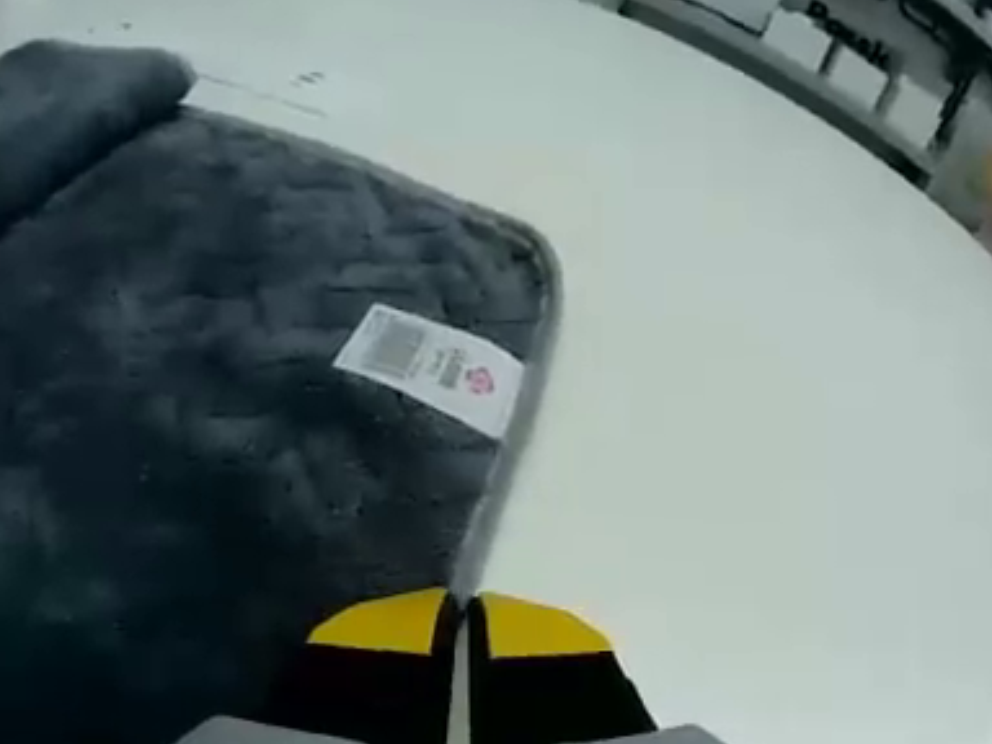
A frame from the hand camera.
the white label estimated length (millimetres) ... 52
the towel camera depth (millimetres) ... 118
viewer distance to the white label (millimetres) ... 161
